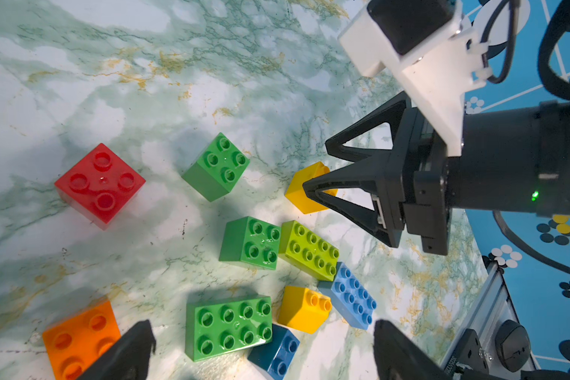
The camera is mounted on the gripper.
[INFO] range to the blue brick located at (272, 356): 18.8 centimeters.
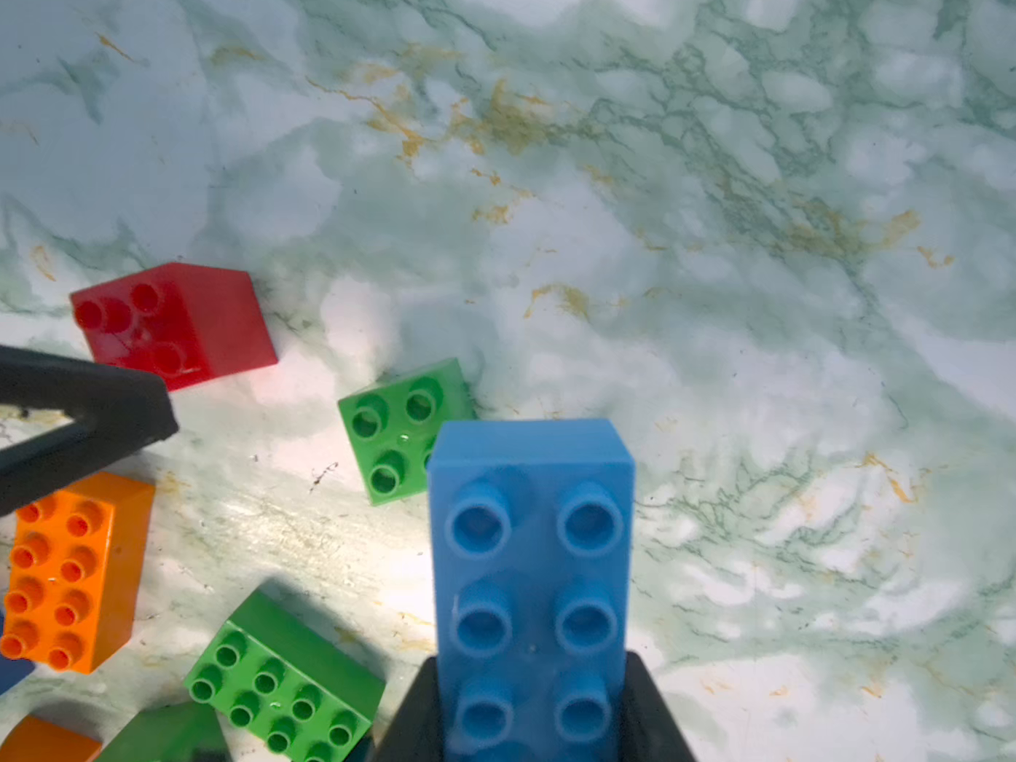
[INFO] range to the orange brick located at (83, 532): 16.6 centimeters.
